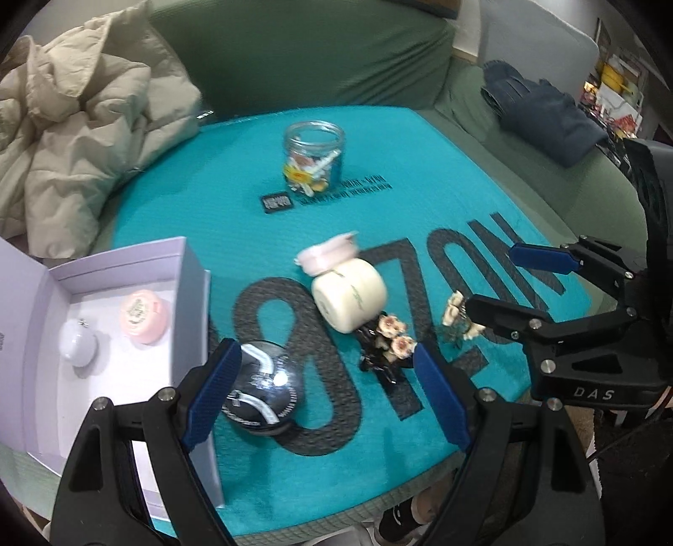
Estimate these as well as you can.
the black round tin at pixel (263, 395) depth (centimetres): 15.1
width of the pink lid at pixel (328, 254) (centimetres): 2.3
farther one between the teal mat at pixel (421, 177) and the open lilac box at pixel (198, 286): teal mat
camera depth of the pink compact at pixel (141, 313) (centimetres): 18.4
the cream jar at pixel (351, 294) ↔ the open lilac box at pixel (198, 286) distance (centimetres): 14.0
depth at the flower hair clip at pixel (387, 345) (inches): 7.4
